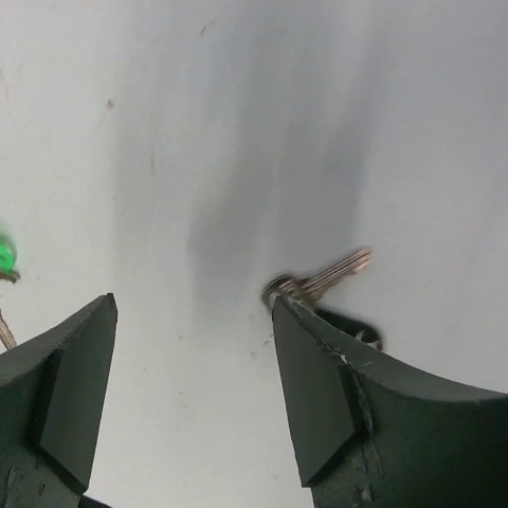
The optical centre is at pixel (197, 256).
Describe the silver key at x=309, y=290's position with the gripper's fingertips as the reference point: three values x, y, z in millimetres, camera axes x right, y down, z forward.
[53, -1, 43]

